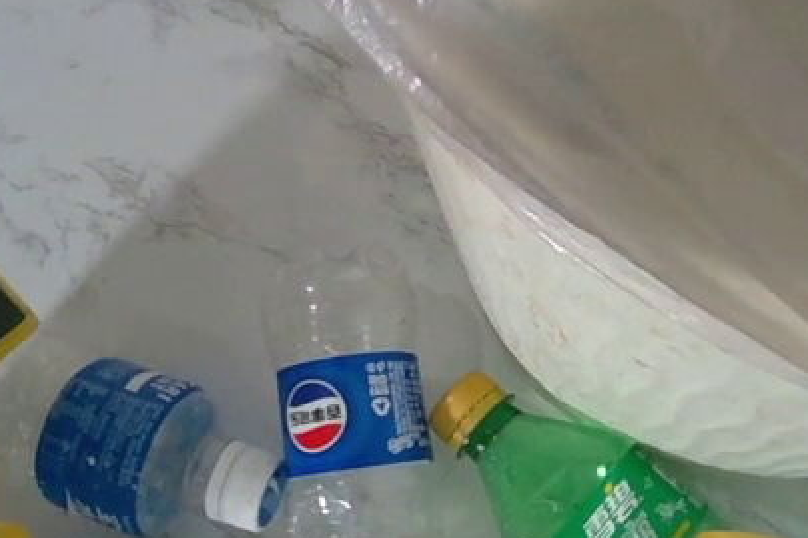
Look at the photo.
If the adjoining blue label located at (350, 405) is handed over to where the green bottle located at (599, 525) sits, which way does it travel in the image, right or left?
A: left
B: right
B

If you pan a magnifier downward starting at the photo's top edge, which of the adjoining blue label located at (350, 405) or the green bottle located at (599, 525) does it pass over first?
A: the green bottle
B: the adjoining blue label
B

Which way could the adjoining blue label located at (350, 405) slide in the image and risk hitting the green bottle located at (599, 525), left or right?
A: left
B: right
B

